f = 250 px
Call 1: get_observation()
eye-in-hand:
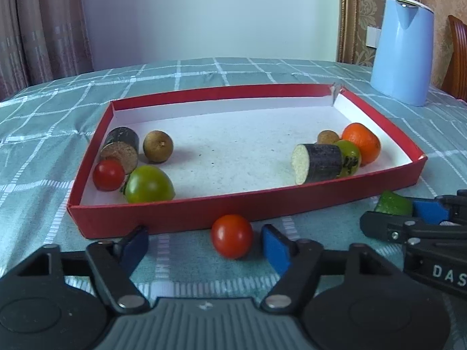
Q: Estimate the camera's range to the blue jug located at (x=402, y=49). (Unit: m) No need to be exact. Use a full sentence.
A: The distance from the camera to the blue jug located at (x=402, y=49) is 0.35 m.
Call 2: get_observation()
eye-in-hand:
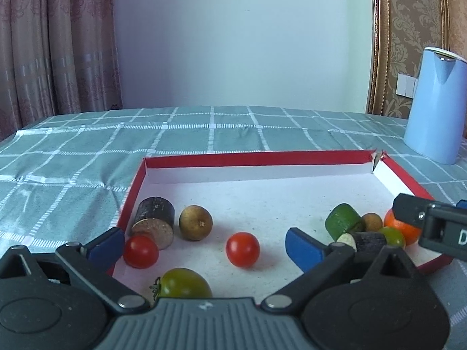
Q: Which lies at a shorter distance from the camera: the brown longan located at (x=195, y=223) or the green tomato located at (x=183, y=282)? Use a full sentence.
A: In this photo, of the brown longan located at (x=195, y=223) and the green tomato located at (x=183, y=282), the one closer to the camera is the green tomato.
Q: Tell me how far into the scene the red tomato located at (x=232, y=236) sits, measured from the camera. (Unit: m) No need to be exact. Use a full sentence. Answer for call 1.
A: By my estimate, the red tomato located at (x=232, y=236) is 0.14 m from the camera.
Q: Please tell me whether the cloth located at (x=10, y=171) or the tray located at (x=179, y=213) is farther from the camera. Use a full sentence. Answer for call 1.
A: Of the cloth located at (x=10, y=171) and the tray located at (x=179, y=213), the more distant from the viewpoint is the cloth.
